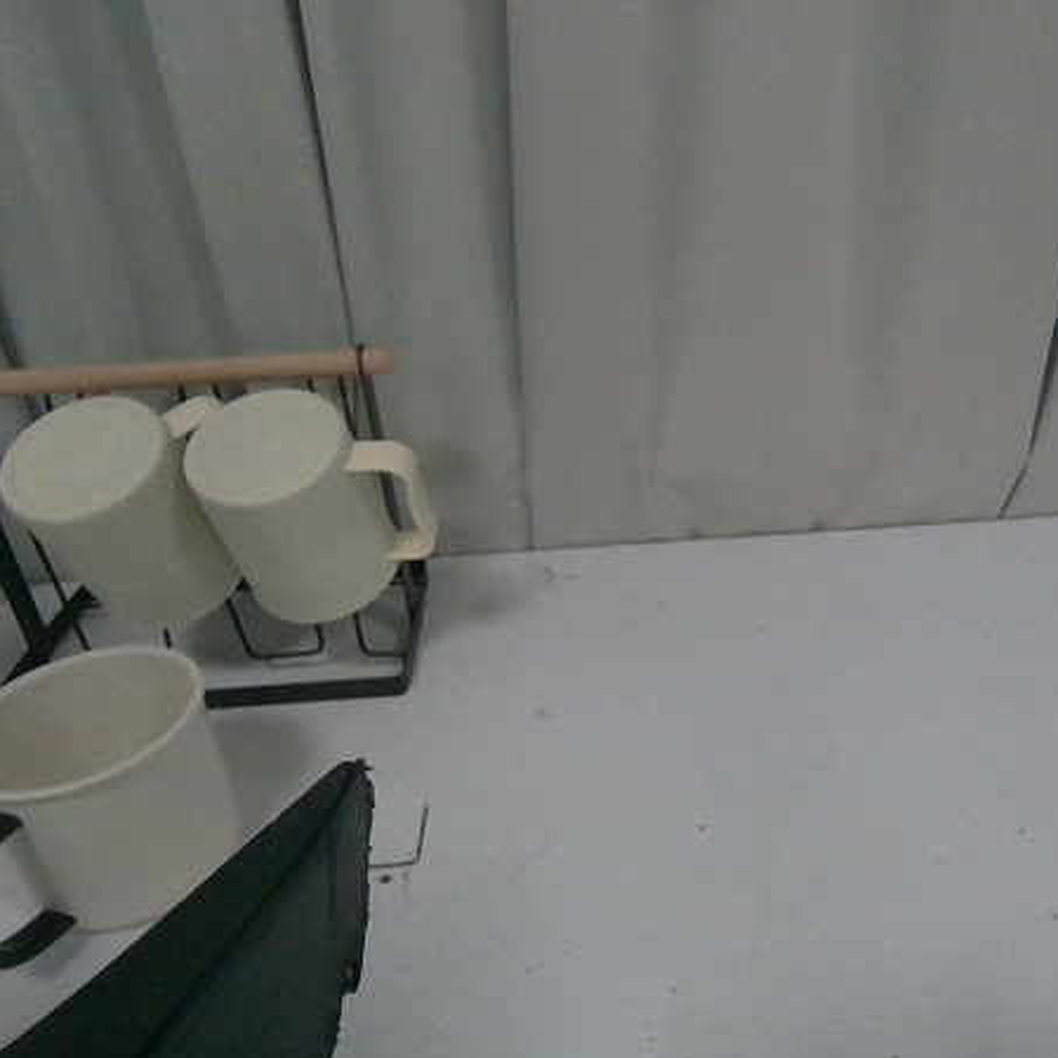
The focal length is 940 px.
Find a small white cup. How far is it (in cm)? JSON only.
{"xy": [286, 486], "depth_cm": 42.6}
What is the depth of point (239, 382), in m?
0.503
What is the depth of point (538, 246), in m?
0.519
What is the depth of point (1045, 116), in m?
0.504
